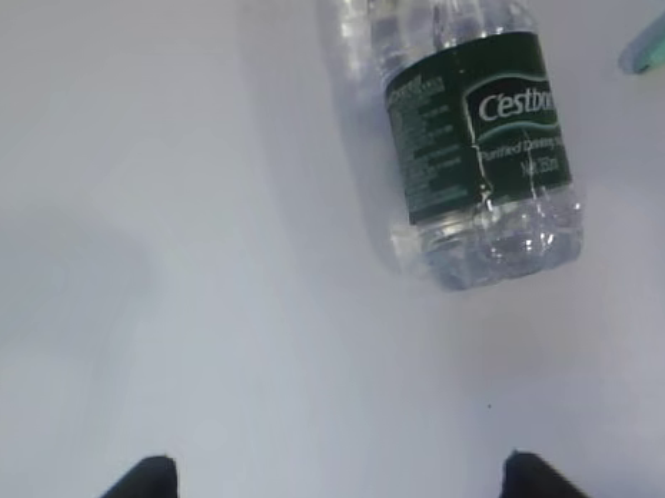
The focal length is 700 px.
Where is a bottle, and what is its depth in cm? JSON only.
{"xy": [494, 208], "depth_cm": 24.4}
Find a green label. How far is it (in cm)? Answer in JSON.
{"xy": [475, 122], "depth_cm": 24.1}
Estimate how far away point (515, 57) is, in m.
0.241
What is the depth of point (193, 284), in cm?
30.3
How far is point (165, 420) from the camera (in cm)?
30.7
